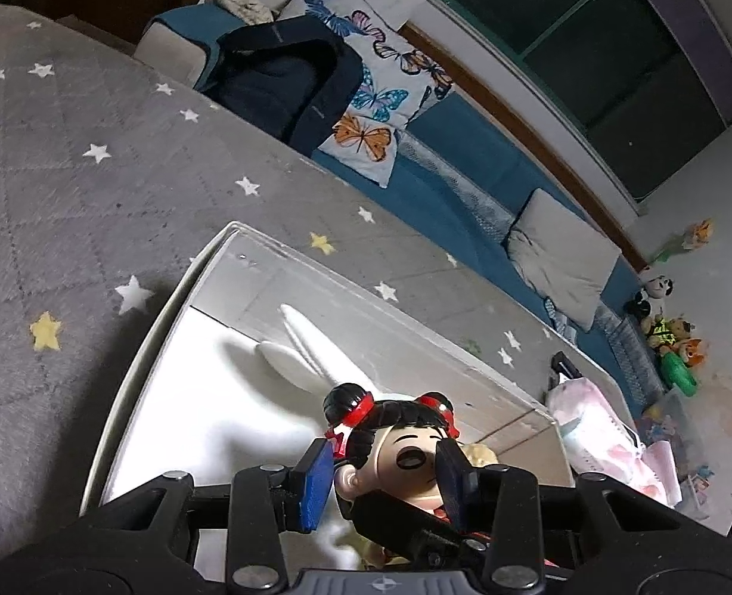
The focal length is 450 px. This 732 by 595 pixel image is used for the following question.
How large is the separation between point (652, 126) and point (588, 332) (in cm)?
157.7

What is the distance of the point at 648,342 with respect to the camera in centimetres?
203.3

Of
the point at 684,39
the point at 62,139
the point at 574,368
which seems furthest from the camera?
the point at 684,39

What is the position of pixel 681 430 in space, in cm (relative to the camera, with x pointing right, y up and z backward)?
(136.1, -54.1, -149.5)

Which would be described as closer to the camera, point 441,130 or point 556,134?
point 441,130

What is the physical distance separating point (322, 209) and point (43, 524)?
1.181 feet

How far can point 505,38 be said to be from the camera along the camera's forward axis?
2.090 meters

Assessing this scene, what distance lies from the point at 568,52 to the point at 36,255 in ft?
8.949

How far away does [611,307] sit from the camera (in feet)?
7.160

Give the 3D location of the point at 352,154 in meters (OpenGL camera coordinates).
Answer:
(-0.045, 0.458, -1.368)

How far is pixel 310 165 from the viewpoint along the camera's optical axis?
1.548ft

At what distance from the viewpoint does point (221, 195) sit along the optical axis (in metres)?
0.341

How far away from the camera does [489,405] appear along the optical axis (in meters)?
0.301

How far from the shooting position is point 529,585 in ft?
0.173

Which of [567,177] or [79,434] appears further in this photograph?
[567,177]

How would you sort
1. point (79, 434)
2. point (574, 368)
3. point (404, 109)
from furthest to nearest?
point (404, 109), point (574, 368), point (79, 434)

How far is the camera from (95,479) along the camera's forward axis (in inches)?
4.02

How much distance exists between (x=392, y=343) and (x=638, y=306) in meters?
2.403

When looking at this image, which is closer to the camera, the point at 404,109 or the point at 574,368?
the point at 574,368

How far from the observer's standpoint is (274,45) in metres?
0.900

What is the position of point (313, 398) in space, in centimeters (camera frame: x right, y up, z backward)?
(-3.2, -6.1, -26.5)

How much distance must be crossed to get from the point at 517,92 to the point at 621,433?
2.183 meters

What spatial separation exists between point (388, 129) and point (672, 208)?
215.7 centimetres
